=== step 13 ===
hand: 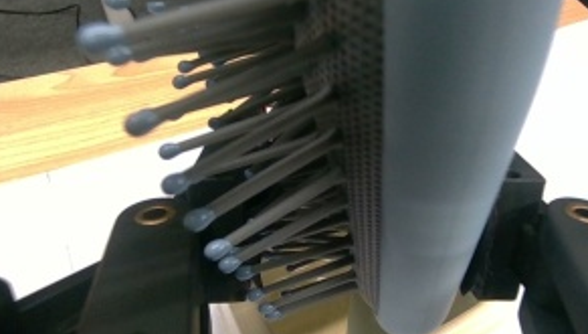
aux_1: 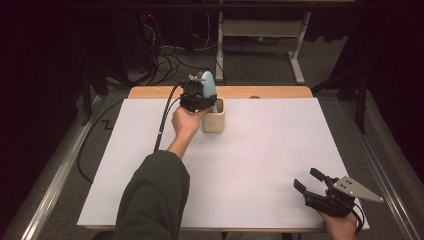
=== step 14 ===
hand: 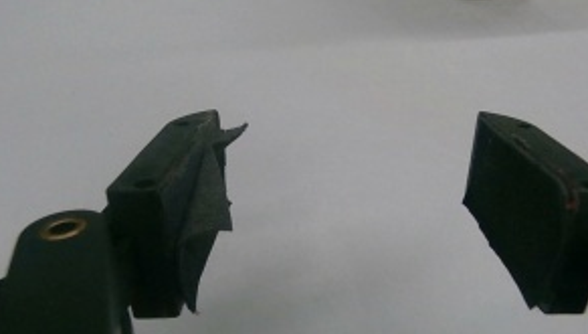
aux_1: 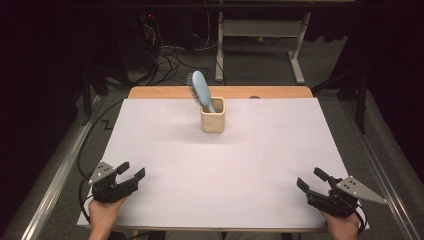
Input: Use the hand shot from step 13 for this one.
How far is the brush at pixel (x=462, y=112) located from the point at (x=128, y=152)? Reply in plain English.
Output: That's roughly 24.8 centimetres.
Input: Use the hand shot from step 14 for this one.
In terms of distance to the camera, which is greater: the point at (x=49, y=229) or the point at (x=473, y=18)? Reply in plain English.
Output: Probably the point at (x=473, y=18).
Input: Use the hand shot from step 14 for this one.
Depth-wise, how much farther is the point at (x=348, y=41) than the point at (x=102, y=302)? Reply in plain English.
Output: The point at (x=348, y=41) sits 19.8 centimetres further back.
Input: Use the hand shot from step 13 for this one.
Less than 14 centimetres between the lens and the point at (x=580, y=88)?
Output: No
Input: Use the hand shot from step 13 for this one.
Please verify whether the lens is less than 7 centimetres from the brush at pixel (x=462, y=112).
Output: Yes
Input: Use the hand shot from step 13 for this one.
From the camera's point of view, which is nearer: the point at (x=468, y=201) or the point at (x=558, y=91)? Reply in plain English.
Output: I'd say the point at (x=468, y=201).
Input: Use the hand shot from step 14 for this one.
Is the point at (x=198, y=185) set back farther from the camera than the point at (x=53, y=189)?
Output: No
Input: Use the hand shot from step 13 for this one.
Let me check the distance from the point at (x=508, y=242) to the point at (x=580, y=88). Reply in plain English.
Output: The distance is about 33.8 centimetres.
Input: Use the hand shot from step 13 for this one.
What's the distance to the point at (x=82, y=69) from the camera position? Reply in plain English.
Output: Roughly 32.8 centimetres from the viewpoint.
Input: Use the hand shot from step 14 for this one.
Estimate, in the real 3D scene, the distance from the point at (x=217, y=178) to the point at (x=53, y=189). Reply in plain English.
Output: It's about 9.5 centimetres.
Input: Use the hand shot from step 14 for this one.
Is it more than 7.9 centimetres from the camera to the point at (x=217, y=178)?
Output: Yes
